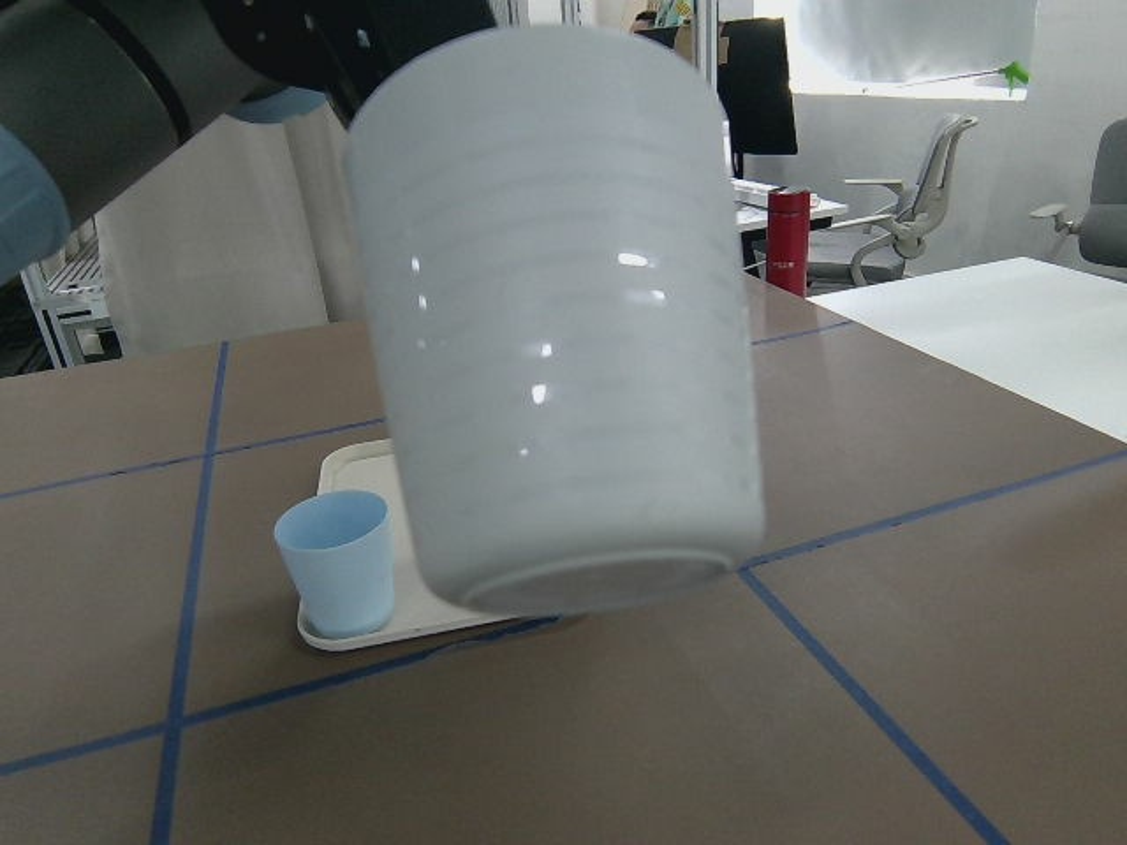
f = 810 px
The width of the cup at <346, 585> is 7 centimetres.
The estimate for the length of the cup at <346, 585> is 10 centimetres.
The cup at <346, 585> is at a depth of 54 centimetres.
